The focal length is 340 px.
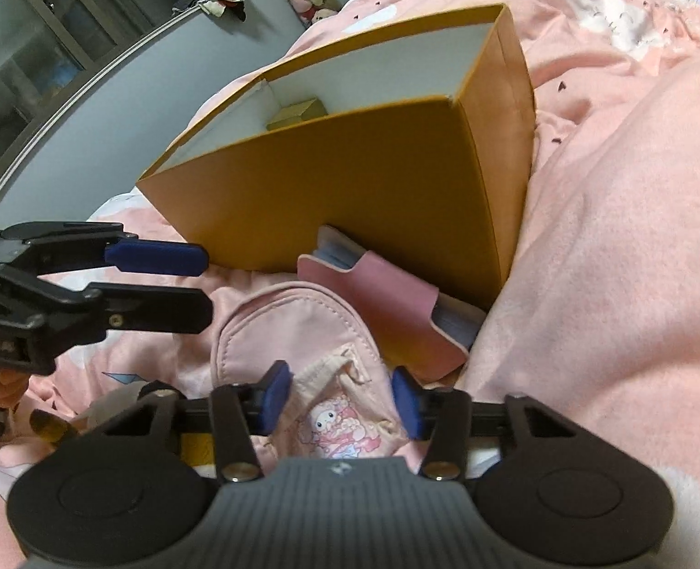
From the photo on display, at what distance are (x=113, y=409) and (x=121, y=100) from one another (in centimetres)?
147.3

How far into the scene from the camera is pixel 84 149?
1.00 metres

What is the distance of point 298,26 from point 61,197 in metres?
1.66

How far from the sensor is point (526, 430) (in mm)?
64

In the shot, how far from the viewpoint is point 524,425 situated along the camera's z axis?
66mm

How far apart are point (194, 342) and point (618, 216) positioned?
0.838 ft

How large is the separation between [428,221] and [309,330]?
71mm

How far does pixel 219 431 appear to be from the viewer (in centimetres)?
7.0

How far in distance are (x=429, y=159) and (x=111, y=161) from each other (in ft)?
4.89

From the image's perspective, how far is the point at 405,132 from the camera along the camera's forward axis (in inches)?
4.57

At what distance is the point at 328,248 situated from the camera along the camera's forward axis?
17.7 cm

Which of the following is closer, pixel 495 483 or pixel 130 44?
pixel 495 483

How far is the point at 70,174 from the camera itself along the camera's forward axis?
0.98 meters

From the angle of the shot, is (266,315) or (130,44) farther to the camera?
(130,44)

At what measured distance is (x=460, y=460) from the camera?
57mm

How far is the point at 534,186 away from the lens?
195 millimetres

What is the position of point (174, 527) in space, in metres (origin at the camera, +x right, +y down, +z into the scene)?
(-0.026, 0.037, 0.037)

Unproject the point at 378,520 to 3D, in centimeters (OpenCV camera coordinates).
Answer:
(0.4, 3.5, 4.2)

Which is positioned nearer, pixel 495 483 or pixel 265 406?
pixel 495 483

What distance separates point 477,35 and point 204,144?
289 millimetres

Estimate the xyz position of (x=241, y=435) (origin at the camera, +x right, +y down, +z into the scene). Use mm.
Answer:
(-24, 34, 69)

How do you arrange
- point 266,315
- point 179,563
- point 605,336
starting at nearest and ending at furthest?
point 179,563
point 605,336
point 266,315

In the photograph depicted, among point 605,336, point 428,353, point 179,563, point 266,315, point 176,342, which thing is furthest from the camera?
point 176,342
